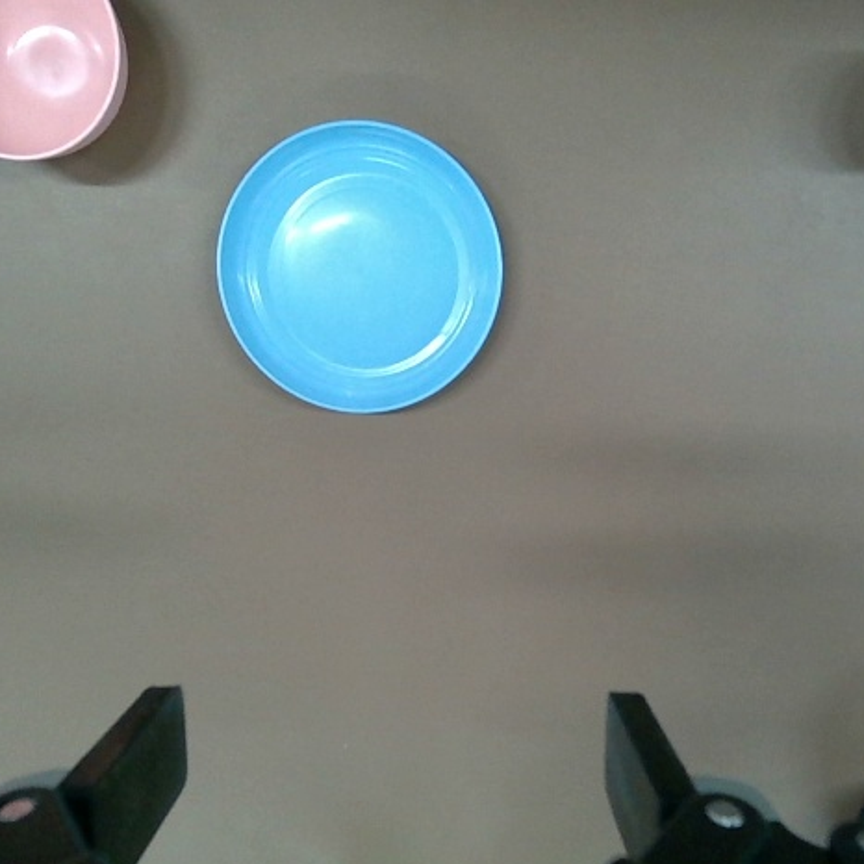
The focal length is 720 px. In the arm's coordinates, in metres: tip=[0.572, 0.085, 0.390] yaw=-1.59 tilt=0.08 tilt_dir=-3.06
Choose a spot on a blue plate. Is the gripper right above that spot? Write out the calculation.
Blue plate: pixel (360, 258)
Spot straight below the gripper: (426, 425)
Gap right in the image ≈ -0.045 m
Gap up in the image ≈ 0.125 m
Image right, in the arm's axes = (cos(yaw), sin(yaw)) = (cos(-1.59), sin(-1.59)) = (-0.019, -1.000)
Image up, in the arm's axes = (-sin(yaw), cos(yaw)) = (1.000, -0.019)
Move = gap right · image right + gap up · image up = -0.045 · (-0.019, -1.000) + 0.125 · (1.000, -0.019) = (0.126, 0.043) m
Target = tip + move = (0.572, 0.085) + (0.126, 0.043) = (0.698, 0.128) m
Length of the move = √(0.126² + 0.043²) = 0.133 m
Lined up (within 0.02 m)? 0.133 ≥ 0.02, so no
